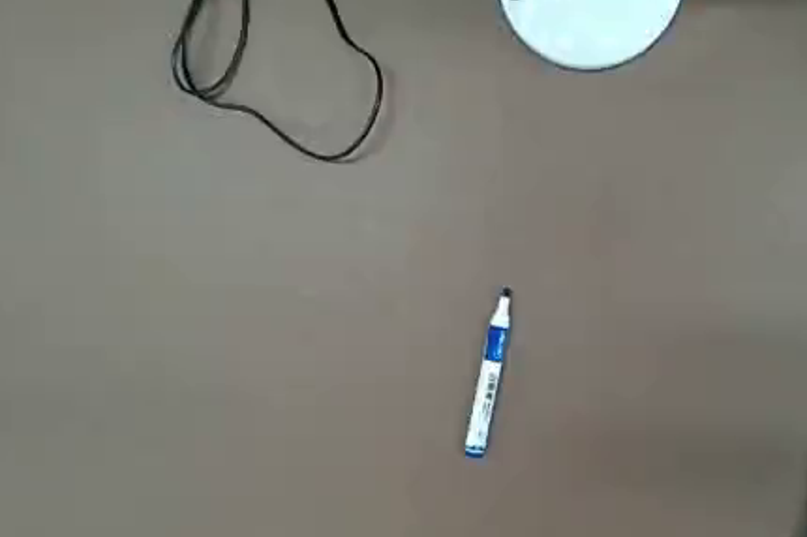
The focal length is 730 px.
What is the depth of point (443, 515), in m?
0.601
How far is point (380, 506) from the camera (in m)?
0.602
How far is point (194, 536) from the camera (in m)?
0.611
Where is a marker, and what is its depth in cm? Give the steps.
Pixel: (490, 372)
Edge pixels: (474, 456), (506, 290)
Size in pixels = sqrt((506 - 474)^2 + (456 - 290)^2) = 169 px
Physical size: about 13.4 cm
Depth = focal length * physical size / size in pixels = 730 * 13.4 / 169 = 57.9 cm
